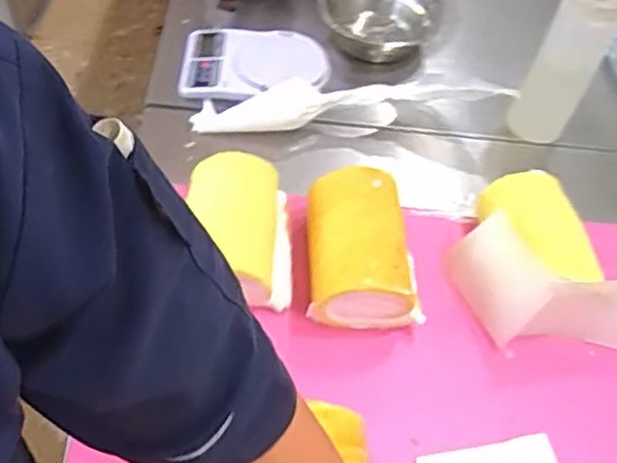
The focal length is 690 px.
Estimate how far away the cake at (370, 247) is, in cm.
73.9
